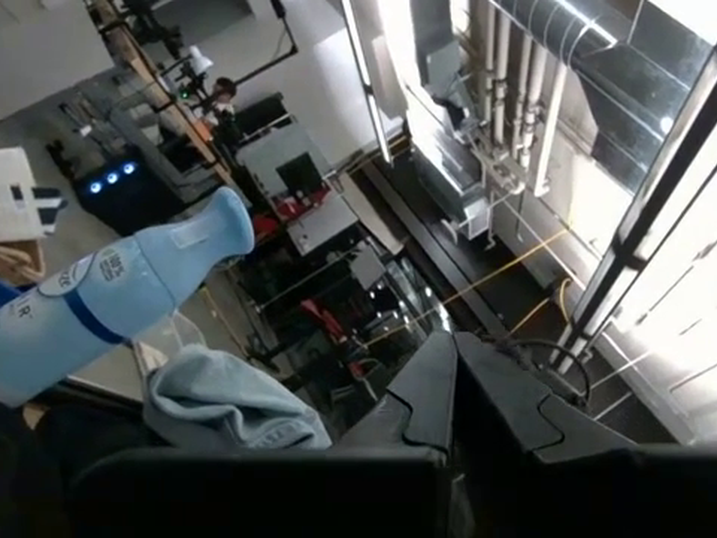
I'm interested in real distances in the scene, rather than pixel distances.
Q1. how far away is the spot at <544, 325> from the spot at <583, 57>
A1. About 3.15 m

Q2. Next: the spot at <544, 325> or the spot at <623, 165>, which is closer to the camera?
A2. The spot at <623, 165>

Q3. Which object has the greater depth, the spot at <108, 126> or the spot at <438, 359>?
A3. The spot at <108, 126>

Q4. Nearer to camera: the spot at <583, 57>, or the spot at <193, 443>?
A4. The spot at <193, 443>

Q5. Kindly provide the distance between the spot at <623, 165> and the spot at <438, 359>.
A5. About 3.04 m

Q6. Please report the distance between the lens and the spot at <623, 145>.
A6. About 2.56 m

